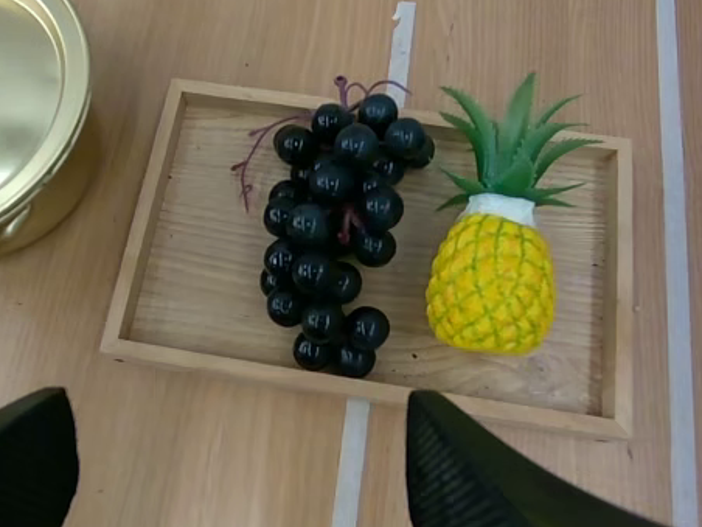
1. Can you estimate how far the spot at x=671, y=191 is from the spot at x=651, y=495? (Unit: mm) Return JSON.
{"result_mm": 166}
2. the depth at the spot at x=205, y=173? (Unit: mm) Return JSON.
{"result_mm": 342}
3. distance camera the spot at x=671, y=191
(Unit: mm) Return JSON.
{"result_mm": 357}
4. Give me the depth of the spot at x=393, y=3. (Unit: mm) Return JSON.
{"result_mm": 388}
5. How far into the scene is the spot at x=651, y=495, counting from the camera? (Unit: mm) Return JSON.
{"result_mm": 310}
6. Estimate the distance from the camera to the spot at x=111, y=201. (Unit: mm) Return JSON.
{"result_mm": 345}
